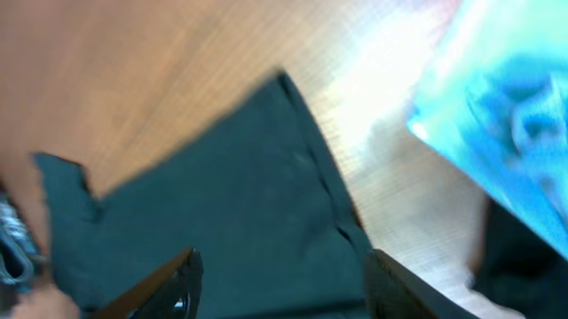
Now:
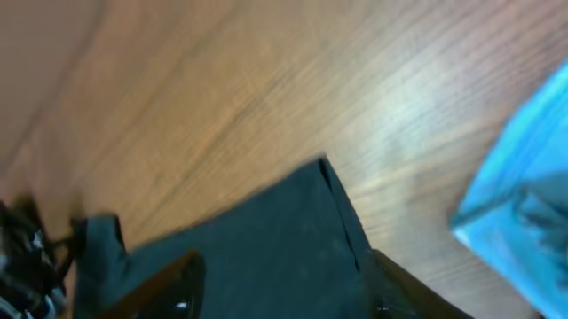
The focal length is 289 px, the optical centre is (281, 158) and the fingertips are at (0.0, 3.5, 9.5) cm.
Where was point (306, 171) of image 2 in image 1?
[267, 90]
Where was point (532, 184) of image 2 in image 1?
[486, 72]
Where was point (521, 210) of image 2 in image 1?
[474, 99]
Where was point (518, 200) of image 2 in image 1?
[472, 90]
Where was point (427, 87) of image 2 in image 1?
out of view
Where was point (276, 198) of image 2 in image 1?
[240, 122]
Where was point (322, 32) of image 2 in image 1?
out of view
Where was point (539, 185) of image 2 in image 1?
[493, 72]
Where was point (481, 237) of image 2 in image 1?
[436, 130]
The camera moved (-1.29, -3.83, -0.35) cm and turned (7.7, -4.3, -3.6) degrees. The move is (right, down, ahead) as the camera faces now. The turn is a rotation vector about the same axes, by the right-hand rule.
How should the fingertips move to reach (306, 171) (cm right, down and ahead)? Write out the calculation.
Same point in image 1: (267, 90)
Lens distortion: small
Corrected for the turn = (267, 90) rotated by (-7.7, 4.3, 3.6) degrees = (292, 130)
Disparity in y = 130 − 171 = -41 px
Pixels from centre = 130 − 158 = -28 px
Depth = (focal length × move down − pixels from centre × move ahead) / disparity = (289 × (-3.83) − (-28) × (-0.35)) / (-41) = (-1106.87 − 9.8) / (-41) = -1116.67 / (-41) = 27.2 cm
Right of the camera = (x − centre x) × depth / focal length = (306 − 281) × 27.2 / 289 = 2.4 cm
Down from the camera = (y − centre y) × depth / focal length = (171 − 158) × 27.2 / 289 = 1.2 cm
Offset = (right, down, depth) − fingertips = (2.4, 1.2, 27.2) − (0.0, 3.5, 9.5) = (2.4, -2.3, 17.7) cm
Between the fingers? no
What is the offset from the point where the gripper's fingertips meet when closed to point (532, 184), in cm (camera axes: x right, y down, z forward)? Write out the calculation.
Same point in image 1: (486, 72)
Lens distortion: small
Corrected for the turn = (486, 72) rotated by (-7.7, 4.3, 3.6) degrees = (518, 123)
Disparity in y = 123 − 184 = -61 px
Pixels from centre = 123 − 158 = -35 px
Depth = (focal length × move down − pixels from centre × move ahead) / disparity = (289 × (-3.83) − (-35) × (-0.35)) / (-61) = (-1106.87 − 12.25) / (-61) = -1119.12 / (-61) = 18.3 cm
Right of the camera ≈ 16.1 cm
Down from the camera ≈ 1.7 cm
Offset = (right, down, depth) − fingertips = (16.1, 1.7, 18.3) − (0.0, 3.5, 9.5) = (16.1, -1.8, 8.8) cm
Between the fingers? no
